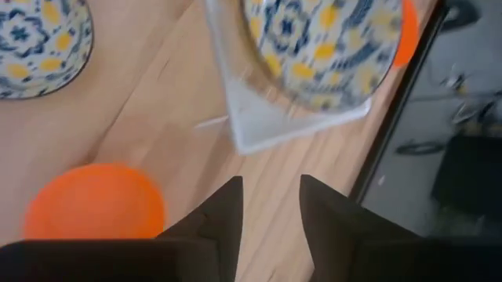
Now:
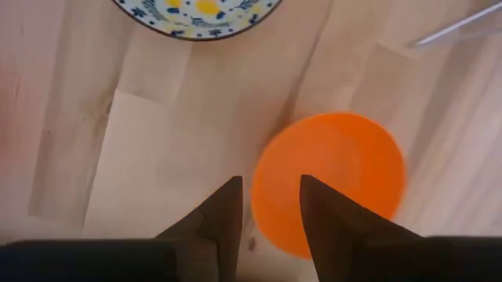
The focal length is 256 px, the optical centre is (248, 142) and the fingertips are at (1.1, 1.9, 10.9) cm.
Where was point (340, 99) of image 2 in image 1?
[136, 156]
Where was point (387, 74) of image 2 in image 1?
[175, 142]
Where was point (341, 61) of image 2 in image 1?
[139, 128]
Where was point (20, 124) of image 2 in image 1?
out of view
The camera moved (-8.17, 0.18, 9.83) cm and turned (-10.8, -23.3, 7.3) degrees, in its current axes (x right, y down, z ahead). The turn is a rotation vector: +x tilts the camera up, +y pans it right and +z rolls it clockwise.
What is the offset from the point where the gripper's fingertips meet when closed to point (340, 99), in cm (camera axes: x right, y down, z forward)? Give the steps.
Match in image 1: (136, 156)
Lens distortion: small
With the camera's turn undone = (136, 156) rotated by (10.8, 23.3, -7.3) degrees = (246, 115)
Disparity in x = 246 - 340 = -94 px
Pixels from centre = 246 - 248 = -2 px
Depth = (focal length · move right - pixels from centre · move ahead) / disparity = (256 · (-8.17) - (-2) · 9.83) / (-94) = (-2091.52 - (-19.66)) / (-94) = -2071.86 / (-94) = 22.0 cm
Right of the camera = (x - centre x) · depth / focal length = (340 - 248) · 22.0 / 256 = 7.9 cm
Down from the camera = (y - centre y) · depth / focal length = (99 - 142) · 22.0 / 256 = -3.7 cm
Offset = (right, down, depth) - fingertips = (7.9, -3.7, 22.0) - (1.1, 1.9, 10.9) = (6.8, -5.6, 11.1) cm
Between the fingers? no
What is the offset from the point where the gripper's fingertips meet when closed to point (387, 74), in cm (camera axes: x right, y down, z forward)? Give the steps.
Match in image 1: (175, 142)
Lens distortion: small
With the camera's turn undone = (175, 142) rotated by (10.8, 23.3, -7.3) degrees = (278, 96)
Disparity in x = 278 - 387 = -109 px
Pixels from centre = 278 - 248 = 30 px
Depth = (focal length · move right - pixels from centre · move ahead) / disparity = (256 · (-8.17) - 30 · 9.83) / (-109) = (-2091.52 - 294.9) / (-109) = -2386.42 / (-109) = 21.9 cm
Right of the camera ≈ 12.1 cm
Down from the camera ≈ -5.9 cm
Offset = (right, down, depth) - fingertips = (12.1, -5.9, 21.9) - (1.1, 1.9, 10.9) = (11.0, -7.8, 11.0) cm
Between the fingers? no
